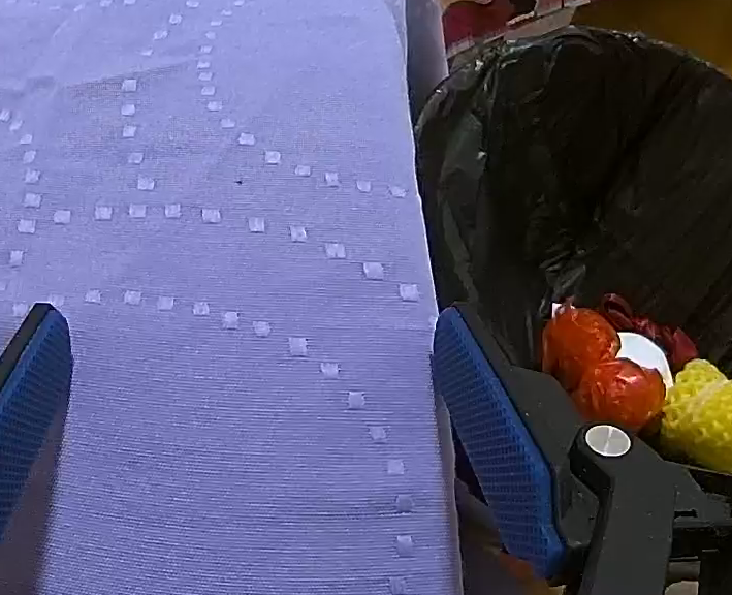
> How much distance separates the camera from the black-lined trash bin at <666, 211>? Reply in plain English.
The camera is 356 mm from the black-lined trash bin at <666, 211>.
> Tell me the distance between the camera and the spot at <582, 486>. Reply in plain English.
Close to 82 mm.
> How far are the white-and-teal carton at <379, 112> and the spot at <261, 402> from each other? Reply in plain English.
I don't see the white-and-teal carton anywhere in the frame.
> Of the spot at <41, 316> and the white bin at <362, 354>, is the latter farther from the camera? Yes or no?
This image doesn't seem to have a white bin in it.
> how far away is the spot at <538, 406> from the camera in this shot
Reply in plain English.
About 94 mm from the camera.
